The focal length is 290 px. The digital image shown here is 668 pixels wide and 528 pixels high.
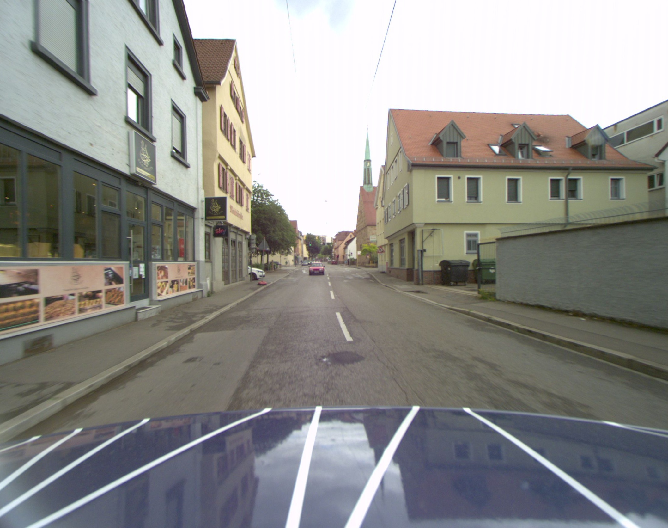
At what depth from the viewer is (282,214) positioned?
1459 inches

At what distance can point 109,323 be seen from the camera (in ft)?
19.9

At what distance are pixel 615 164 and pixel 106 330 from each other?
26.6 meters

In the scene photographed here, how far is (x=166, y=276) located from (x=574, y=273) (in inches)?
441

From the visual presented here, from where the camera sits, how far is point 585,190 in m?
18.1

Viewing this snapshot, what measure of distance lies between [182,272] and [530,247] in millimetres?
11125

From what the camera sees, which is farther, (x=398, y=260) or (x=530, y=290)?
(x=398, y=260)

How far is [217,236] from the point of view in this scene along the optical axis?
12.8 m

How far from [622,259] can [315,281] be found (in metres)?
17.2

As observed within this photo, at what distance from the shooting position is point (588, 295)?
699 centimetres

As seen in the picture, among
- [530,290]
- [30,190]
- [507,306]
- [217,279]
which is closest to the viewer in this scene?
[30,190]

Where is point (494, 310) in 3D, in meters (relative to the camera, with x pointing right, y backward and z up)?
(4.92, -9.23, -1.44)

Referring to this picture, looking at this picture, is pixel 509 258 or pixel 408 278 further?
pixel 408 278

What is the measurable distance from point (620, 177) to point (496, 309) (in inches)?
656

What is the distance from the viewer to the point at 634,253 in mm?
6029

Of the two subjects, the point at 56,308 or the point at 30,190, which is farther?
the point at 30,190

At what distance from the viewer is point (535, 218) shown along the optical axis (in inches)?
697

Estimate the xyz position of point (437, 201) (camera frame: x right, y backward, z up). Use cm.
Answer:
(587, -1690, 361)

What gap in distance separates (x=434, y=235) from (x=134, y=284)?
48.9 ft

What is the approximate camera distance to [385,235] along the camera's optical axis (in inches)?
1263

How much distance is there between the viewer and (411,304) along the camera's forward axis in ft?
36.3

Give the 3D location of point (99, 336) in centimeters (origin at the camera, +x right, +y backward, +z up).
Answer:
(-491, -574, -150)

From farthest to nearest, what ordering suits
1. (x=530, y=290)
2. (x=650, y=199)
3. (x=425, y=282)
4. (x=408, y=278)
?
(x=650, y=199), (x=408, y=278), (x=425, y=282), (x=530, y=290)
